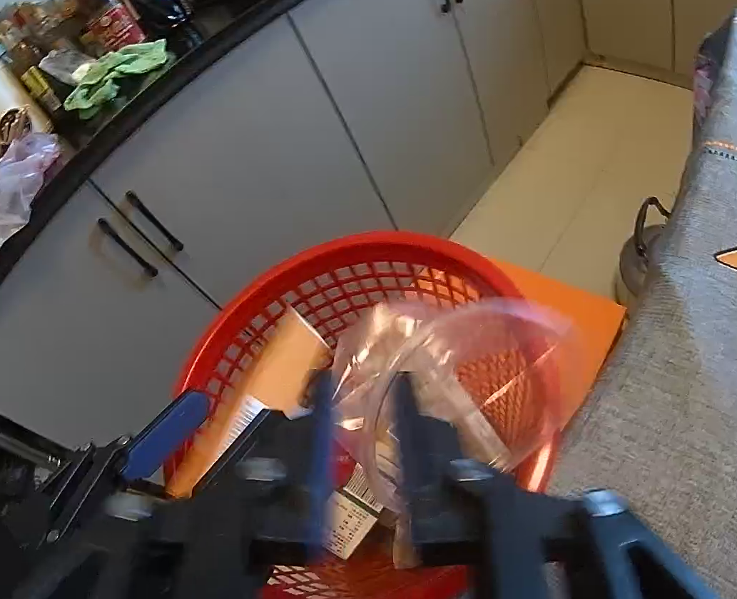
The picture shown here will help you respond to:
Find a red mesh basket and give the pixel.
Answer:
(367, 248)

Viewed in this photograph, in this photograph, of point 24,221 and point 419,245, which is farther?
point 24,221

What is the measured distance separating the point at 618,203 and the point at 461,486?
1.20 meters

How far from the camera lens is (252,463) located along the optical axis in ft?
0.28

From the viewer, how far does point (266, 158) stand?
2.203 feet

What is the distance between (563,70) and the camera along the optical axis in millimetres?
1262

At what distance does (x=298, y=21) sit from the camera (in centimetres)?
58.9

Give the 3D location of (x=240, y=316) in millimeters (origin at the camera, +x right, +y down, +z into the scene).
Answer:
(-79, 11, 263)

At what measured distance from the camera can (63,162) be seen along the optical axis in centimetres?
45.6

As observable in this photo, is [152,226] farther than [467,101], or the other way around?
[467,101]

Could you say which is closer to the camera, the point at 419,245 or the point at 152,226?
the point at 419,245

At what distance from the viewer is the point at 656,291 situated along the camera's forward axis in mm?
172

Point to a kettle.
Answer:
(645, 255)

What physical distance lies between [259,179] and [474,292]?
551 millimetres

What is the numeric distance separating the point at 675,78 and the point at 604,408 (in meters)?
1.63

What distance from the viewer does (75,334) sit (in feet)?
1.83

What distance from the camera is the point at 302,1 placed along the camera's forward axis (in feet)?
1.89

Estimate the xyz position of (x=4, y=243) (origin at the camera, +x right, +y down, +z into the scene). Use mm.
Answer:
(-472, -64, 419)

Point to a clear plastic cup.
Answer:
(459, 348)

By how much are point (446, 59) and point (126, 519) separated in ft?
3.28
